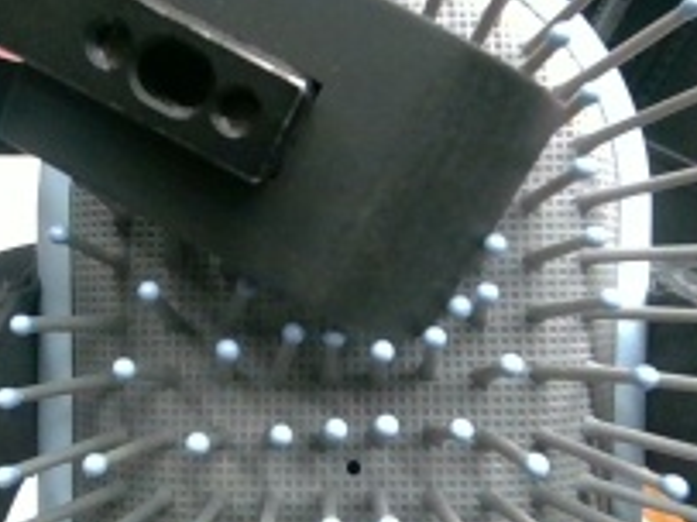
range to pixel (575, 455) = 8.4 cm
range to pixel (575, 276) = 8.9 cm
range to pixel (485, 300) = 8.4 cm
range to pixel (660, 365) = 8.9 cm
